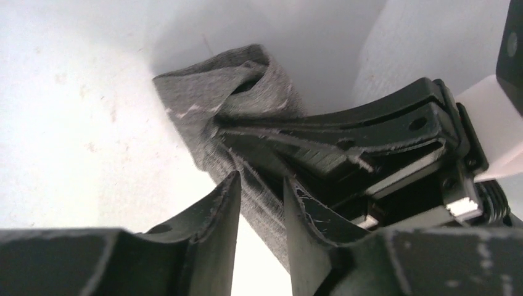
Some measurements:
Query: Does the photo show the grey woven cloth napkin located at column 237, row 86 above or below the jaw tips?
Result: Above
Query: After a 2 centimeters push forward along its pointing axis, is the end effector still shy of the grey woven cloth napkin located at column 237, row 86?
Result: Yep
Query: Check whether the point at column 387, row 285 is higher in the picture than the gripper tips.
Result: Nope
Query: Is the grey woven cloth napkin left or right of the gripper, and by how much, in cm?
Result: Left by 1.2 centimeters
